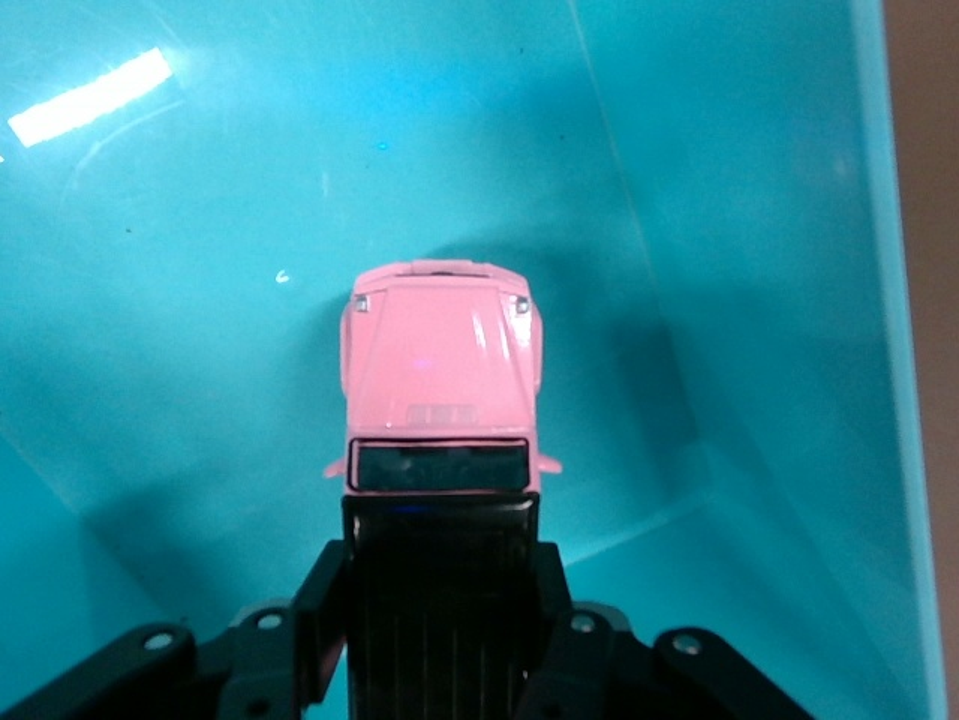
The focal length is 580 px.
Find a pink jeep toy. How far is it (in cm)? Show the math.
Pixel: (441, 336)
Endpoints: (439, 261), (443, 492)
Size in pixels = √((443 - 439)² + (492 - 261)²) = 231 px
Actual size ≈ 6.2 cm
Distance from the camera = focal length × actual size / size in pixels = 580 × 6.2 / 231 = 15.6 cm
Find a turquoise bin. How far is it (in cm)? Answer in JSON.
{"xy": [678, 164], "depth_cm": 15.3}
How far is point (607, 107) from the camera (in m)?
0.177
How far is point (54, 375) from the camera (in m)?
0.189
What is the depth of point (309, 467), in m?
0.213
